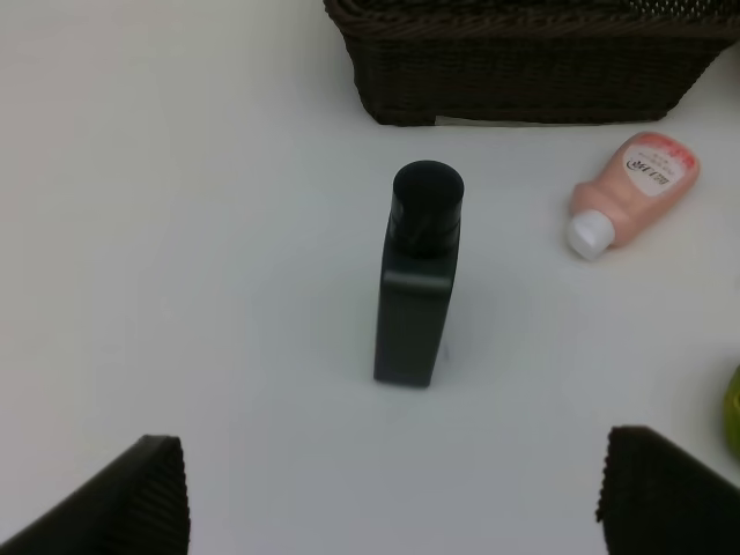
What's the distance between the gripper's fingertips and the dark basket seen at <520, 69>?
That's about 16.2 in.

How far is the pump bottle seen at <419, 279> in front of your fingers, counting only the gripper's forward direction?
The pump bottle seen at <419, 279> is 7.5 in ahead.

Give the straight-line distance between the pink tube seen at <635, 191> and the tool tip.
I'd put it at 15.3 in.

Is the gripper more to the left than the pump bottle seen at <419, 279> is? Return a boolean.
True

